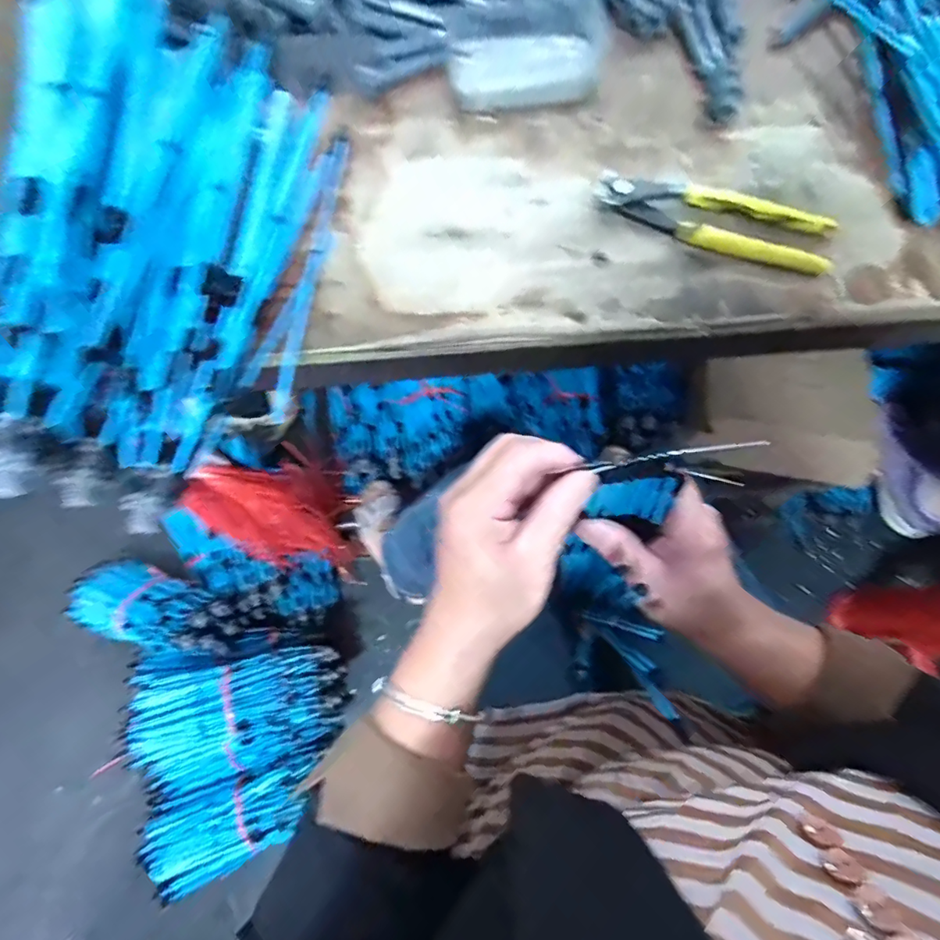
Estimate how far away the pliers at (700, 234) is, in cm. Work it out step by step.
Opposite edges: (597, 201), (828, 258)
Real span parallel to the image plane ≈ 16.2 cm
Span in pixels = √((828 − 597)² + (258 − 201)²) = 238 px
Focal length ≈ 500 px
Distance from the camera = focal length × real span / span in pixels = 500 × 16.2 / 238 = 34.0 cm
